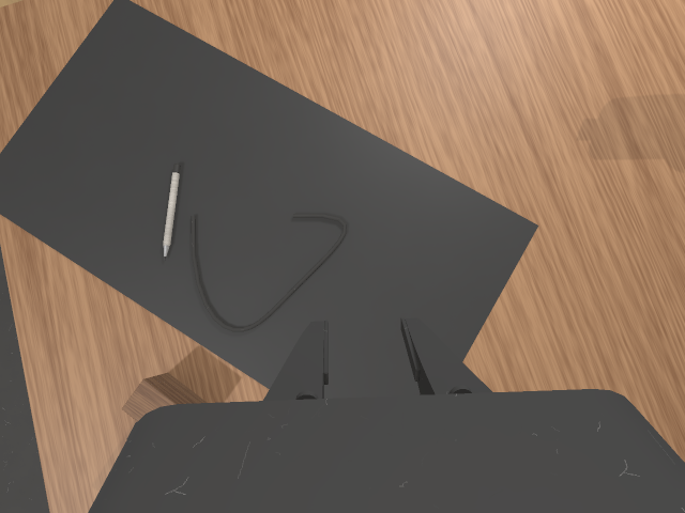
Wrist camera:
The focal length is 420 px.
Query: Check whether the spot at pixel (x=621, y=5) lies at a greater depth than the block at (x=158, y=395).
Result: yes
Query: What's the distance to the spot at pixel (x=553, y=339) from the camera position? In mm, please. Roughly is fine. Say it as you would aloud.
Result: four hundred thirty millimetres
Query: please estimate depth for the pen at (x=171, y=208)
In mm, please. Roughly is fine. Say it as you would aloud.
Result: four hundred sixty millimetres
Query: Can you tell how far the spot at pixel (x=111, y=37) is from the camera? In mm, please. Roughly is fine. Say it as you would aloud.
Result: five hundred three millimetres
